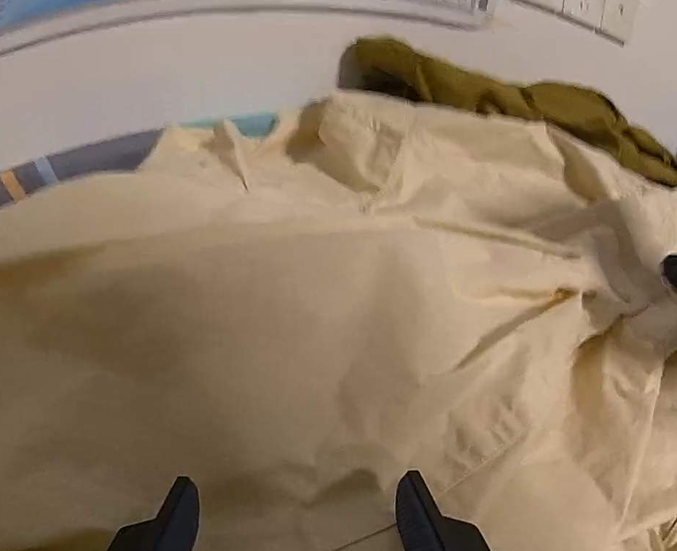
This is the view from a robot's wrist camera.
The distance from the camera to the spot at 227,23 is 28.6 cm.
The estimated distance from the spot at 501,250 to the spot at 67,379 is 19.1 cm.
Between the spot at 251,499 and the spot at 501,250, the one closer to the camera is the spot at 251,499.
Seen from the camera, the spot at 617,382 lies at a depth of 16.6 cm.
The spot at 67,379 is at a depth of 10.8 cm.
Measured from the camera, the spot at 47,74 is 24.3 cm away.
